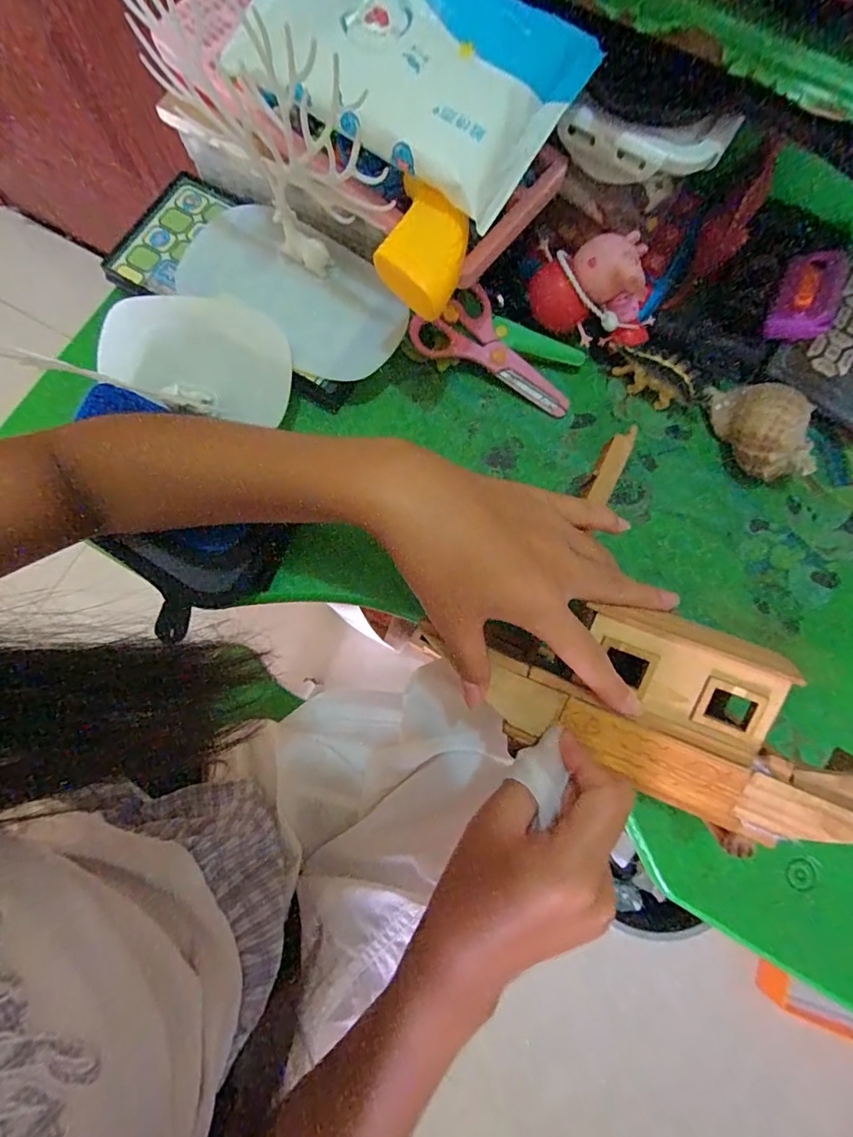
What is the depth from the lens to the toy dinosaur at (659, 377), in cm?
34.4
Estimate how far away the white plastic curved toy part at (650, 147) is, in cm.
27.5
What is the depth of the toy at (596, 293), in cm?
34.3
